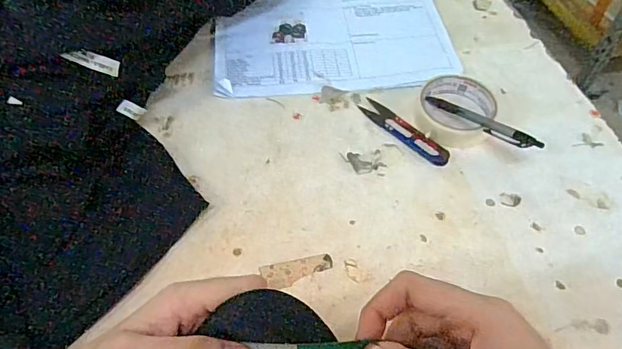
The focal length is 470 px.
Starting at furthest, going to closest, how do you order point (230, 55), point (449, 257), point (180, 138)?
point (230, 55)
point (180, 138)
point (449, 257)

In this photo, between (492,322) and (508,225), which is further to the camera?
(508,225)

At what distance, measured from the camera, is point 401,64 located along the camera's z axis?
0.574 m

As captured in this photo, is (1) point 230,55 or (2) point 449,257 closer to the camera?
(2) point 449,257

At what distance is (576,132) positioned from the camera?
513 millimetres

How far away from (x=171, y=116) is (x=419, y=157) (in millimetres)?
274

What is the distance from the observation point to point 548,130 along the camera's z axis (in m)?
0.517

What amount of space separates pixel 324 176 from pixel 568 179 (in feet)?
0.812

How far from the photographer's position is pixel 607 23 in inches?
55.57

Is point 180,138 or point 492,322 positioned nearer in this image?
point 492,322

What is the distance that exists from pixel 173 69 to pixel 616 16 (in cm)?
138.6

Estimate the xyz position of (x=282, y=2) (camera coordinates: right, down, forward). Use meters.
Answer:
(-0.038, -0.231, 0.633)

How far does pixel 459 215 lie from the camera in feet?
1.491

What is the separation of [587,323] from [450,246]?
124 mm

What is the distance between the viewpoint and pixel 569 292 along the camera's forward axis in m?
0.410

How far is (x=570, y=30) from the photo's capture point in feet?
5.035

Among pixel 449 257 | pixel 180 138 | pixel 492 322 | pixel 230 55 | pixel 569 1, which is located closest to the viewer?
pixel 492 322

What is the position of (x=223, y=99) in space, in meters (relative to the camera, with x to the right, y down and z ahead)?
(-0.100, -0.086, 0.539)

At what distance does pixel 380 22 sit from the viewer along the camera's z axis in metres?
0.619

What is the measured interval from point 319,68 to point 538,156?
10.32 inches

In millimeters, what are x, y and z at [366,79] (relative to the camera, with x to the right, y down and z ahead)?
(66, -112, 560)

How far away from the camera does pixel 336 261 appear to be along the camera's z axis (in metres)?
0.426

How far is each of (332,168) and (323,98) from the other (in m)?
0.097
